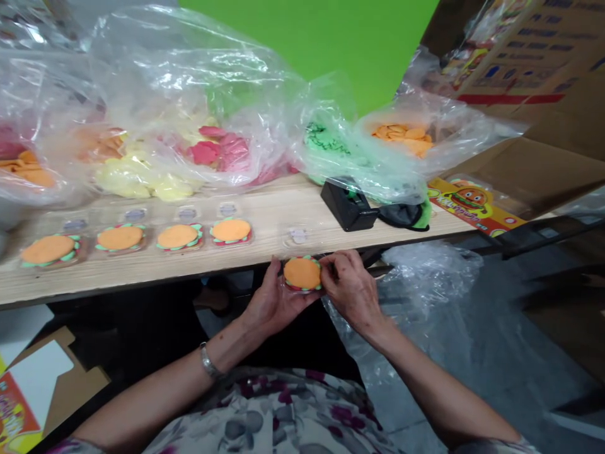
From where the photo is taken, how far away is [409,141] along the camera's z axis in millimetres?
654

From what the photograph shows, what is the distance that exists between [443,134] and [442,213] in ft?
1.274

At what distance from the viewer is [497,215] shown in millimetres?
410

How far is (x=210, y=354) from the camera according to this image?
0.238 meters

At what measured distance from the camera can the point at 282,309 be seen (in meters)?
0.280

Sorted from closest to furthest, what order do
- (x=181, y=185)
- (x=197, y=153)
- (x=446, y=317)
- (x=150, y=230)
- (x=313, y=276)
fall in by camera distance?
(x=313, y=276)
(x=150, y=230)
(x=181, y=185)
(x=197, y=153)
(x=446, y=317)

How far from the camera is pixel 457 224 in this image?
0.448 m

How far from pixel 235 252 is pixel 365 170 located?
1.313 feet

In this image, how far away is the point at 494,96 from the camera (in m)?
0.638

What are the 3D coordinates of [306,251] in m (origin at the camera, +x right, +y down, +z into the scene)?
(0.007, 0.057, 0.347)

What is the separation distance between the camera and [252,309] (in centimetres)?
25.9

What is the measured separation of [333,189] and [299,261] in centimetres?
22.1

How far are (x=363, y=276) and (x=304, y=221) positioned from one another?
184 mm

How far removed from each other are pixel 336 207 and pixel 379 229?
10.5cm

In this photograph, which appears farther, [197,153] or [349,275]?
[197,153]

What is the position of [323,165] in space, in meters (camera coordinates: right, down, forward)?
(0.052, -0.203, 0.491)

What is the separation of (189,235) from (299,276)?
199mm

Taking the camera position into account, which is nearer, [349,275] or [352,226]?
[349,275]

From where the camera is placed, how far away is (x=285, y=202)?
44.2 centimetres

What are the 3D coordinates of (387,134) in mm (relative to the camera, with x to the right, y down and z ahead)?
(277, -406, 661)

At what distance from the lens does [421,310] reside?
0.888 m

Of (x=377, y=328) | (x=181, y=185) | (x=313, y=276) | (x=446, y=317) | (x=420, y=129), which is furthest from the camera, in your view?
(x=446, y=317)
